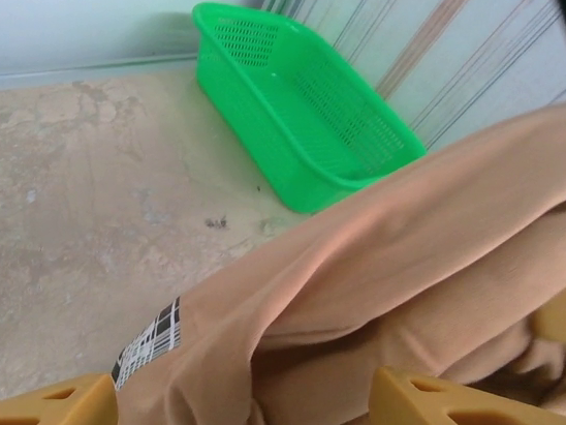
the cloth at <420, 274> in-plane TCP correction ... right 0.040 m and up 0.026 m
TCP to the cloth at <420, 274> along tool axis ... 0.009 m
